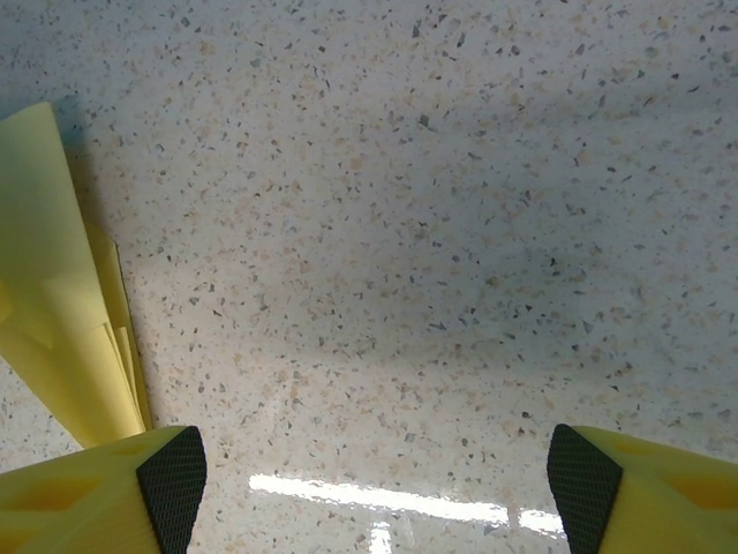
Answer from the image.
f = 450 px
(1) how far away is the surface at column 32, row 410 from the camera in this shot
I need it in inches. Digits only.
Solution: 8.1
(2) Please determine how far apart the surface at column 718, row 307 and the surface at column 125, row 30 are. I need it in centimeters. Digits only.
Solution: 24.3
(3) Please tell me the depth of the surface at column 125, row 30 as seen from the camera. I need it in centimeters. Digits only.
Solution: 19.3
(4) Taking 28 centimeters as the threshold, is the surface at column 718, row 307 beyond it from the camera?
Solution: No
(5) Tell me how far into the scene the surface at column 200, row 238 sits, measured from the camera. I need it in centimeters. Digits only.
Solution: 17.8
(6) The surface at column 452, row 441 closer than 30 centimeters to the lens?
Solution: Yes
